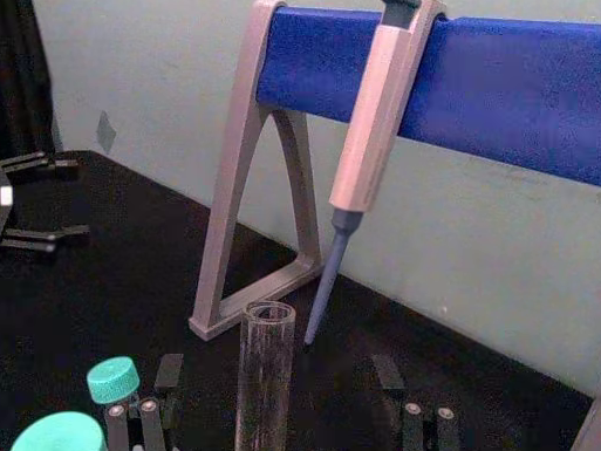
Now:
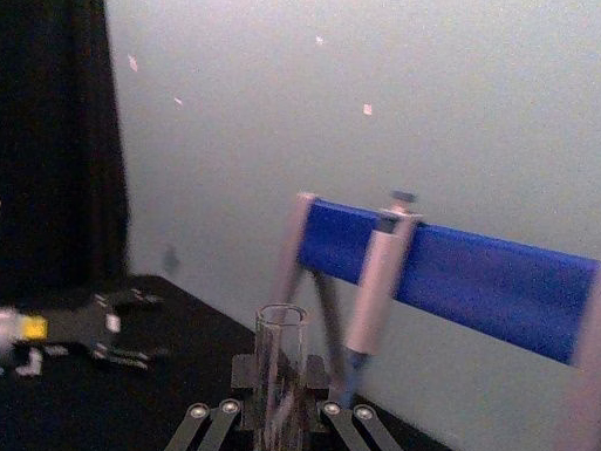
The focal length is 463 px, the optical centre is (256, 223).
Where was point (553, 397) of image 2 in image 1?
[582, 260]
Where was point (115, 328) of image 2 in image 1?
[8, 202]
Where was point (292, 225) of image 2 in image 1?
[248, 46]
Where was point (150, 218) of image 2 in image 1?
[75, 79]
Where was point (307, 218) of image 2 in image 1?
[270, 34]
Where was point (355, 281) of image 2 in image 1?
[341, 116]
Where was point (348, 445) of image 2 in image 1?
on the gripper
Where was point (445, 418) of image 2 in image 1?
[438, 291]
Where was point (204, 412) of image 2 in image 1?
on the gripper
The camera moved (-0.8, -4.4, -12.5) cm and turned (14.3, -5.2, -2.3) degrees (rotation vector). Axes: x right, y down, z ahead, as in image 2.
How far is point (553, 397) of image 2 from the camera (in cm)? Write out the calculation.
Match in image 1: (582, 260)
Lens distortion: small
With the camera's turn undone = (582, 260) rotated by (-14.3, 5.2, 2.3) degrees = (668, 405)
Disparity in x = 668 - 553 = 115 px
Pixels from centre = 668 - 256 = 412 px
Depth = (focal length * move right - pixels from centre * move ahead) / disparity = (463 * (-0.8) - 412 * (-12.5)) / 115 = (-370.4 - (-5150)) / 115 = 4779.6 / 115 = 41.6 cm
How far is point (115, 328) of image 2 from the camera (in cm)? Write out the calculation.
Match in image 1: (8, 202)
Lens distortion: small
With the camera's turn undone = (8, 202) rotated by (-14.3, 5.2, 2.3) degrees = (55, 308)
Disparity in x = 55 - 115 = -60 px
Pixels from centre = 55 - 256 = -201 px
Depth = (focal length * move right - pixels from centre * move ahead) / disparity = (463 * (-0.8) - (-201) * (-12.5)) / (-60) = (-370.4 - 2512.5) / (-60) = -2882.9 / (-60) = 48.0 cm
